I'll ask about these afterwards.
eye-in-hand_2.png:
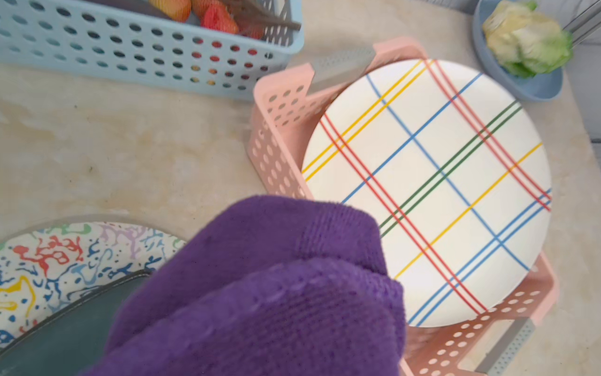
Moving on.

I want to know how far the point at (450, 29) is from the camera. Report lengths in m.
0.549 metres
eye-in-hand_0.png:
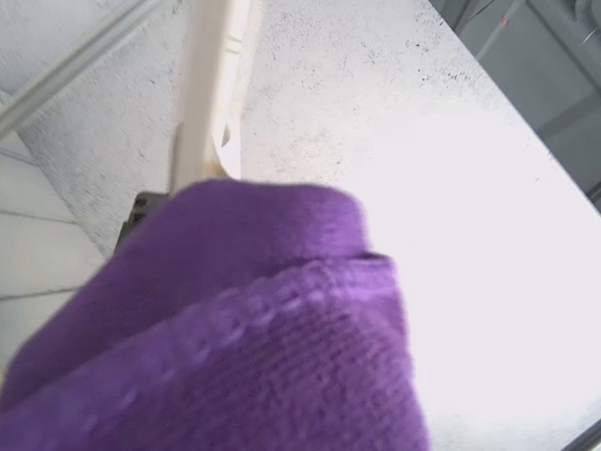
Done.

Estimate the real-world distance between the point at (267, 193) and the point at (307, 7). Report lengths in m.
0.808 metres
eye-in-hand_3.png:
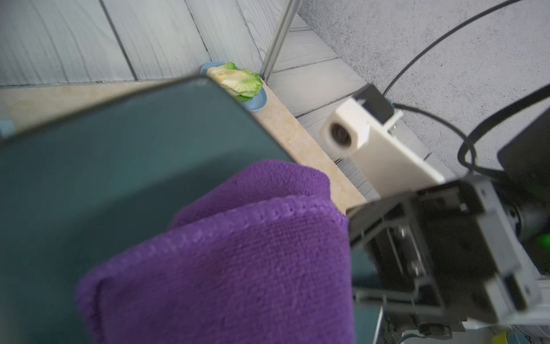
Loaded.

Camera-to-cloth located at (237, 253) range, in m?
0.052 metres
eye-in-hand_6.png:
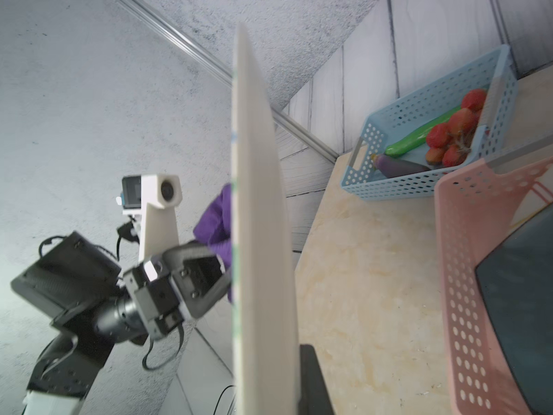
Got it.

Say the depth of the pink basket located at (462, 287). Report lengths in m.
0.294 metres
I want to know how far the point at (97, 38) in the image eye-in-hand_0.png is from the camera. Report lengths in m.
0.713 metres
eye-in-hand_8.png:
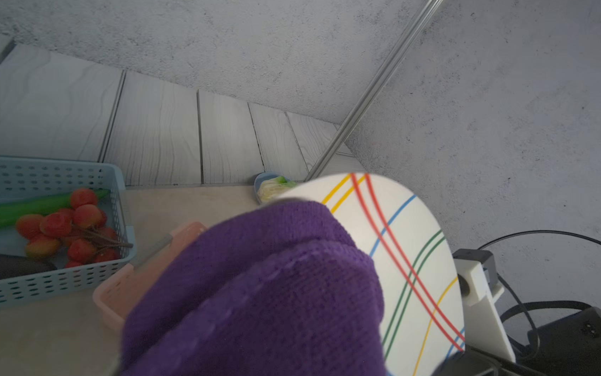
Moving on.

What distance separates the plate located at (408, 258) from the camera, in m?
0.122 metres
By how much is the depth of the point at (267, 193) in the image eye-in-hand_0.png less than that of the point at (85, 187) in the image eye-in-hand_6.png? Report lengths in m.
0.472 metres
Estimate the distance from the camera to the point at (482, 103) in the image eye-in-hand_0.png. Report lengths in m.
0.790 metres
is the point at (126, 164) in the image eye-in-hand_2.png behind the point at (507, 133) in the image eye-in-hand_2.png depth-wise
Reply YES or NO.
NO
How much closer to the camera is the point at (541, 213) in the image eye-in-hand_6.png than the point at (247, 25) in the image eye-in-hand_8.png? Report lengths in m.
0.407 metres
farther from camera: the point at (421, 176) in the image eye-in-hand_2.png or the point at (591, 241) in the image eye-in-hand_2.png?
the point at (591, 241) in the image eye-in-hand_2.png
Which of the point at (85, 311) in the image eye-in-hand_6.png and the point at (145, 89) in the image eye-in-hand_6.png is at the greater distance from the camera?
the point at (145, 89) in the image eye-in-hand_6.png
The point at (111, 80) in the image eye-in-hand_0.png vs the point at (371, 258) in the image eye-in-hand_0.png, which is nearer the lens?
the point at (371, 258) in the image eye-in-hand_0.png
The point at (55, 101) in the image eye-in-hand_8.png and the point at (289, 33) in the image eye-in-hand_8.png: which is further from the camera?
the point at (289, 33) in the image eye-in-hand_8.png
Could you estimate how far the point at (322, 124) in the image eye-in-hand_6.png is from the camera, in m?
0.746 metres
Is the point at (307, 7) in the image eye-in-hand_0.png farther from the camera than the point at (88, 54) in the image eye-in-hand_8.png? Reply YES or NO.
YES
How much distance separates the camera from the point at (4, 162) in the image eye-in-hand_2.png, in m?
0.241 metres
